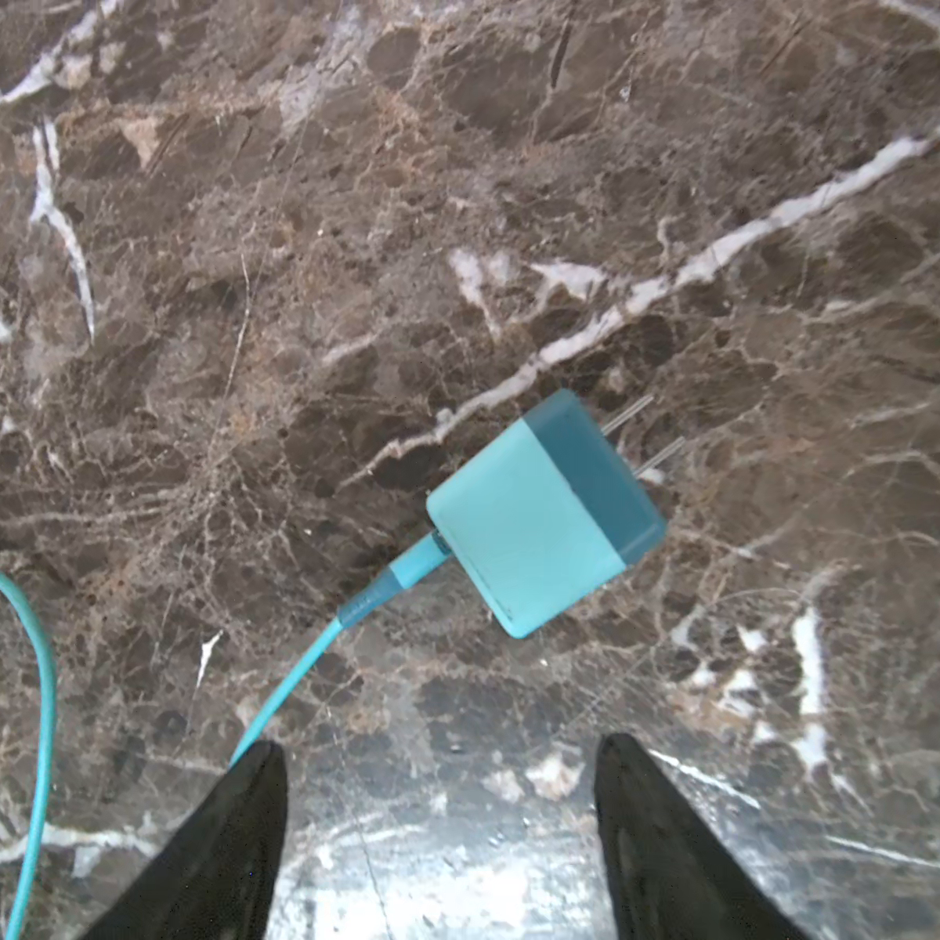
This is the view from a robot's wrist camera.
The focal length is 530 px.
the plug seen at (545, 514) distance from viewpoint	12.3 centimeters
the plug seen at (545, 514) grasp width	4.4 centimeters
